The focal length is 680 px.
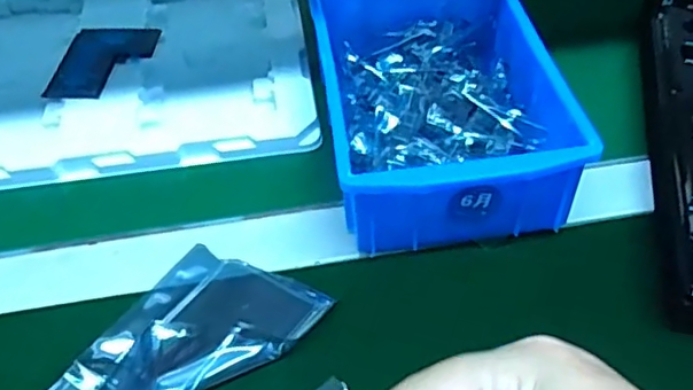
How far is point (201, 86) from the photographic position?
0.497m

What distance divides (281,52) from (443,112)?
0.509 ft

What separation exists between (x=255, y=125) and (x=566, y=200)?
0.684ft

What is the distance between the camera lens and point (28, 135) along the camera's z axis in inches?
18.25

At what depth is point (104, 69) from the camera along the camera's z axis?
0.494m

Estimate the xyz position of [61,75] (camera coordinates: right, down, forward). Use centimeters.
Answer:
(-19.5, -8.1, 48.8)

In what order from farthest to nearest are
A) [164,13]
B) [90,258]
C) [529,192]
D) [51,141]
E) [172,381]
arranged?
[164,13]
[51,141]
[90,258]
[529,192]
[172,381]

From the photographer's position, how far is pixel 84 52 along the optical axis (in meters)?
0.506

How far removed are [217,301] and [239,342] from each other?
0.100 feet

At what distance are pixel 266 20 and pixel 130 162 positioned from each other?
16.9 cm

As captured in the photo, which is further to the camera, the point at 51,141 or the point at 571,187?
the point at 51,141

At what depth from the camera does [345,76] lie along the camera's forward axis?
447 mm

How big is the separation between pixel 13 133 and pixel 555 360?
402 mm

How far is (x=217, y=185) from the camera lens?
0.483 metres

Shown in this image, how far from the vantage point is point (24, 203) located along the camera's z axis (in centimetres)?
45.7

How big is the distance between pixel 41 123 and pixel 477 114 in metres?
0.285

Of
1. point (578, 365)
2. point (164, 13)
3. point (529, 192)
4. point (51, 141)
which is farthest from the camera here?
point (164, 13)

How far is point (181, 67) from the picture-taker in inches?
19.96

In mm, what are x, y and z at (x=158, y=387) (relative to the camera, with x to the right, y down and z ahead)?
(-86, 89, 317)

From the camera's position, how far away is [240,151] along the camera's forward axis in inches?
17.38

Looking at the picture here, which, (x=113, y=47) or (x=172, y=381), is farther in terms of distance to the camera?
(x=113, y=47)

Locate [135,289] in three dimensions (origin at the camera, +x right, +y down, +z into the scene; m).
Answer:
(-0.112, 0.051, 0.369)

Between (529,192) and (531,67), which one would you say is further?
(531,67)
